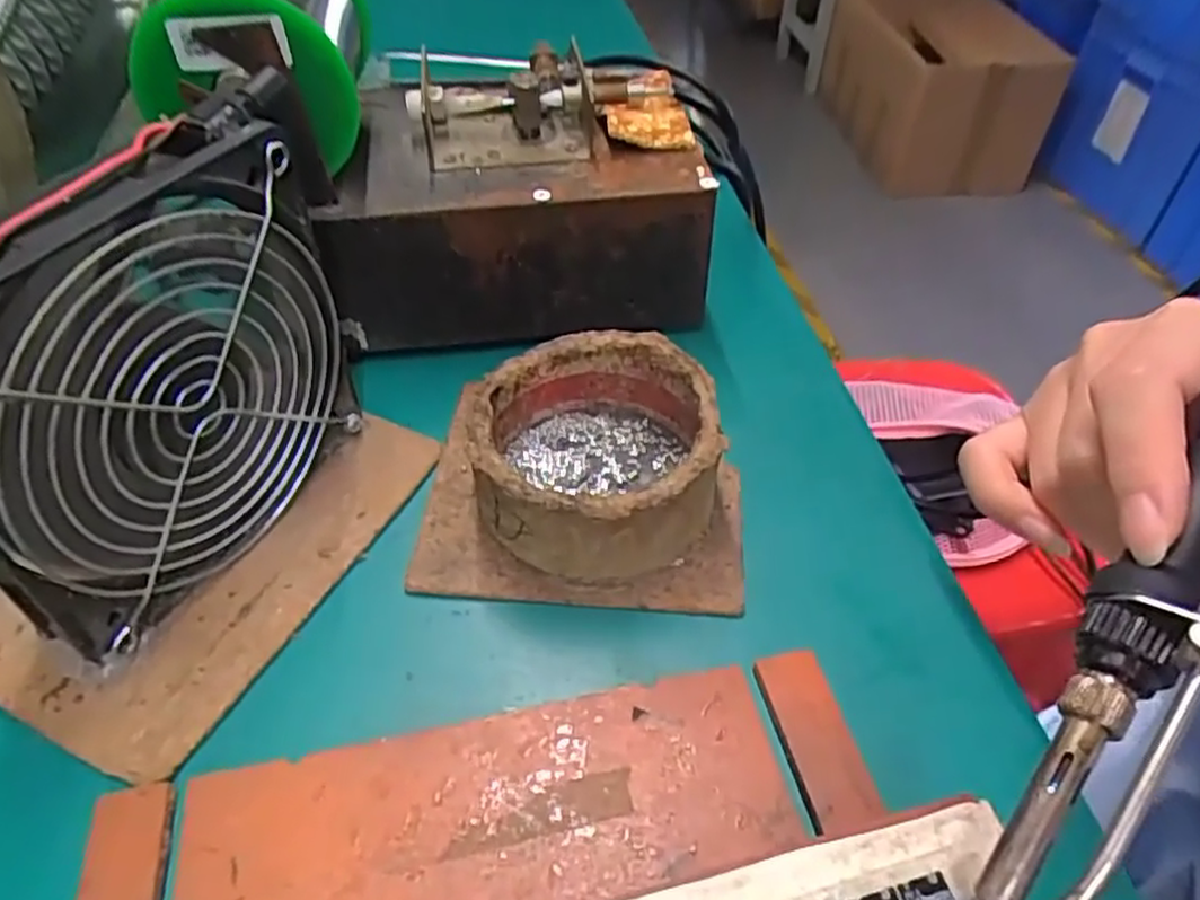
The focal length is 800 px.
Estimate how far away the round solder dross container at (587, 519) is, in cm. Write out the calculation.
Opposite edges: (467, 450), (725, 450)
Actual size ≈ 8.8 cm
Apparent size = 725 - 467 = 258 px
Distance = focal length × actual size / apparent size = 800 × 8.8 / 258 = 27.3 cm
